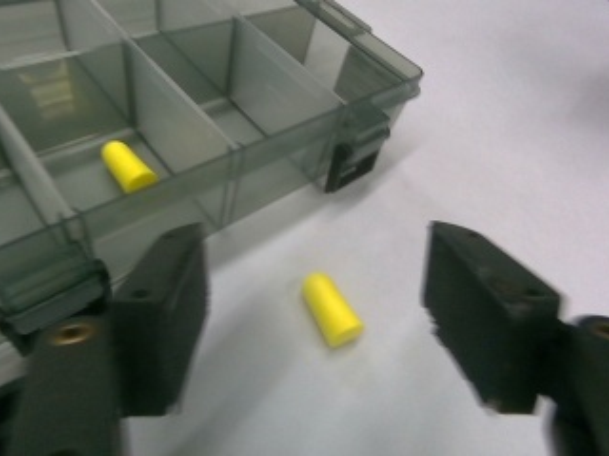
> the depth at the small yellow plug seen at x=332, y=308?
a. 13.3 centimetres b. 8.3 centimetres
a. 13.3 centimetres
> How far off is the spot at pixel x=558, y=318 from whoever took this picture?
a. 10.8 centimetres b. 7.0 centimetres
b. 7.0 centimetres
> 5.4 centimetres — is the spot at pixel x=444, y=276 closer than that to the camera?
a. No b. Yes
a. No
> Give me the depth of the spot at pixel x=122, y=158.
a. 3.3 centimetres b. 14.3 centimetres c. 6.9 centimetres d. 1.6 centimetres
b. 14.3 centimetres
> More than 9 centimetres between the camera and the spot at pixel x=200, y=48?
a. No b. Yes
b. Yes
